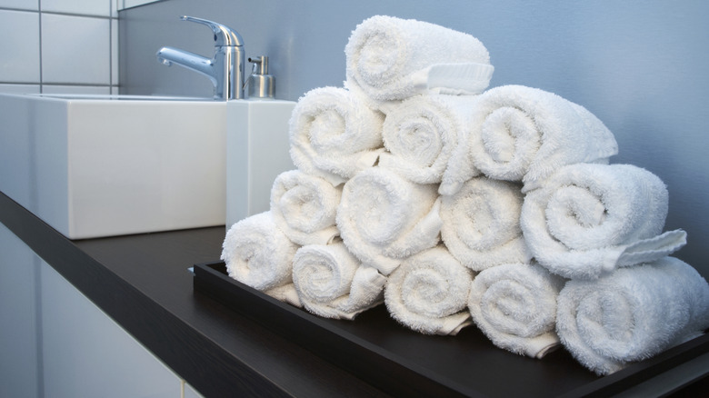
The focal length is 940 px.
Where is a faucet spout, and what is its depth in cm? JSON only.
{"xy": [215, 64], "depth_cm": 160.4}
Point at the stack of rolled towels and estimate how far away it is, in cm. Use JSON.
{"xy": [469, 212], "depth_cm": 101.6}
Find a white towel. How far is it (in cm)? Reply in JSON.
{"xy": [526, 138], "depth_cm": 96.7}
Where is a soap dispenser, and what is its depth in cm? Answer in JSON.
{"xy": [261, 79], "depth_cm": 151.2}
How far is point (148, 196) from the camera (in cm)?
139.9
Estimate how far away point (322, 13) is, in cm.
146.1
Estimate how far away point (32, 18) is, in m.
2.046
